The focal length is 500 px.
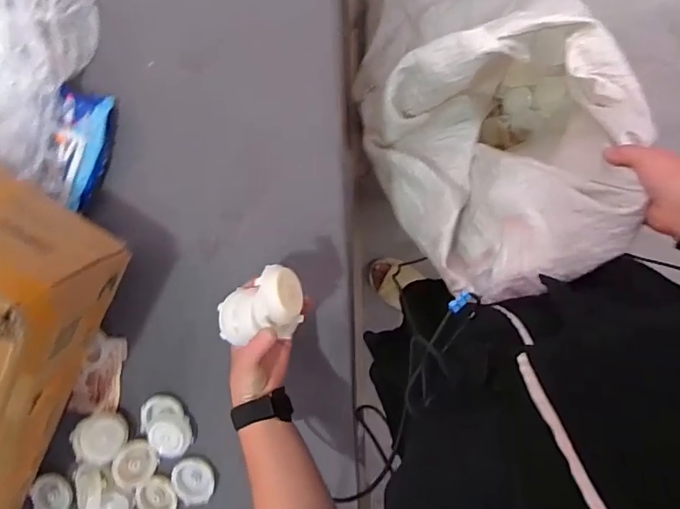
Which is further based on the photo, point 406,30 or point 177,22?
point 406,30

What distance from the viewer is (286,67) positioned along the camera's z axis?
59.9 cm

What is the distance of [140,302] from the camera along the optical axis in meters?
0.650

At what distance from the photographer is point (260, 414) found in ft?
1.673

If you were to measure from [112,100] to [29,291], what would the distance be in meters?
0.293

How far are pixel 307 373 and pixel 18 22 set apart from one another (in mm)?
555

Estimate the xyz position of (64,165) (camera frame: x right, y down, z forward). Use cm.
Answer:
(-35.0, -11.3, 61.0)

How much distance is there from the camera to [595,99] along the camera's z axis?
58.8cm

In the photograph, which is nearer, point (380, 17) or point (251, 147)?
point (251, 147)

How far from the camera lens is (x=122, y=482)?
2.155 feet

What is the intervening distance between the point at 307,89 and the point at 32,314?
0.385 metres

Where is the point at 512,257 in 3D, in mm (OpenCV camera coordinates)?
(221, 3, 663)

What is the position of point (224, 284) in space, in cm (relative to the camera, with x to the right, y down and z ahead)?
(-14.9, 3.8, 63.7)

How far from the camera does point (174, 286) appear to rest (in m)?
0.643

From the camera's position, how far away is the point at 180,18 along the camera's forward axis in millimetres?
599

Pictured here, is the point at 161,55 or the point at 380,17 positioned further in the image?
the point at 380,17

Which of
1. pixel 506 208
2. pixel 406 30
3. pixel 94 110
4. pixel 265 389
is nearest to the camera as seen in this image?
pixel 265 389

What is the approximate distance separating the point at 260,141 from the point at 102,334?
13.02 inches

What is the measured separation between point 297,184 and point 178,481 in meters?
0.432

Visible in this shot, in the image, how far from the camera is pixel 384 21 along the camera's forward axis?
1.087 metres

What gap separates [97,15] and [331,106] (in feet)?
1.054

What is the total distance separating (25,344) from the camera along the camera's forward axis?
432 millimetres

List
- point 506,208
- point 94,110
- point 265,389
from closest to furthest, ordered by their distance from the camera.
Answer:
point 265,389
point 94,110
point 506,208
